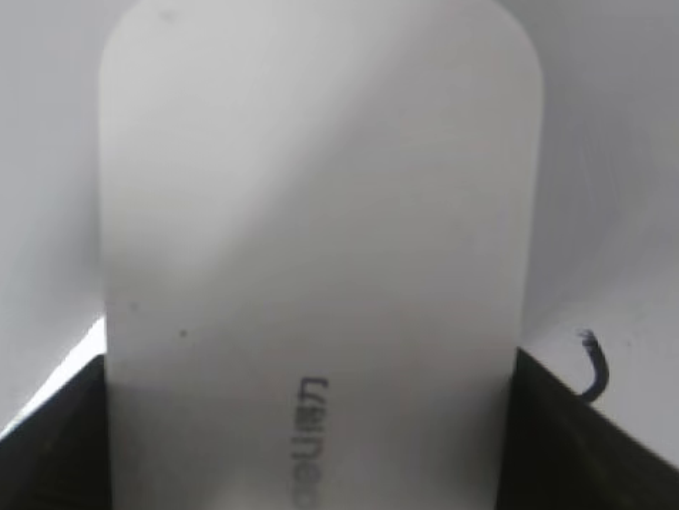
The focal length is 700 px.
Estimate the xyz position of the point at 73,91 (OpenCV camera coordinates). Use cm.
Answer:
(-5.5, -3.4, 14.3)

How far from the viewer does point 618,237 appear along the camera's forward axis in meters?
0.15

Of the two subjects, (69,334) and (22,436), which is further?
(69,334)

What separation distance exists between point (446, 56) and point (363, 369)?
4.5cm

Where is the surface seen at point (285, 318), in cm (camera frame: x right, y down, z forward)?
(-0.8, 0.9, 9.9)

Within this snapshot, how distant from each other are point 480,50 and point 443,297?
34mm

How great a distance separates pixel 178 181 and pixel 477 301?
0.149 feet

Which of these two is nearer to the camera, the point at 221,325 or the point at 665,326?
the point at 221,325

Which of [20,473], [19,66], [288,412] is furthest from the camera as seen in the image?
[19,66]

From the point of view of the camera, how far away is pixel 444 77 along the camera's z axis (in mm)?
95

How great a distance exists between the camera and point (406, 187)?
9.7 cm

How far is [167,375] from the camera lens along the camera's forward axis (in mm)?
101

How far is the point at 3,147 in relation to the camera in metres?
0.14

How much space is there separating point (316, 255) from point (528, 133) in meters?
0.03

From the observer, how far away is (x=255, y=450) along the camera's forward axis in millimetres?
103

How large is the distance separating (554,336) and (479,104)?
0.08 m

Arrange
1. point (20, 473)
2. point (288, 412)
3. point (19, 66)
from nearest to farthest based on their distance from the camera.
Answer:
1. point (20, 473)
2. point (288, 412)
3. point (19, 66)

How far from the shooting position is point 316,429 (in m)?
0.10

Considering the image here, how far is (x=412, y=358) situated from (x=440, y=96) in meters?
0.04

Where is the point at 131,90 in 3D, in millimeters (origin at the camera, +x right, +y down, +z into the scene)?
(-28, -22, 93)

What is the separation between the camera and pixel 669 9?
0.14 m

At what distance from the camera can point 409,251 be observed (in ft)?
0.32

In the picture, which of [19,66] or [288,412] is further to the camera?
[19,66]
